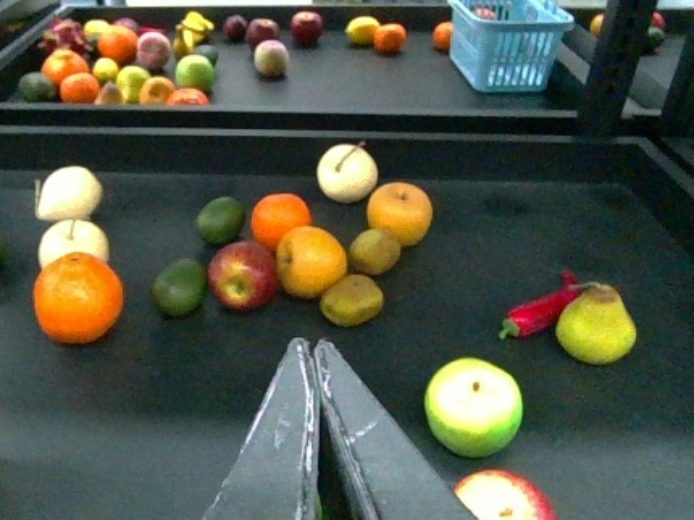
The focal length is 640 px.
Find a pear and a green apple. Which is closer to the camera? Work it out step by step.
Pear: at (596, 325), depth ≈ 65.8 cm
Green apple: at (475, 404), depth ≈ 56.0 cm
Compare the depths: 56.0 < 65.8
Closer to the camera: green apple
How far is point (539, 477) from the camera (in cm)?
56.4
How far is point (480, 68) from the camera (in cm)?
137.5
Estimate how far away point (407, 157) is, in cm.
102.8
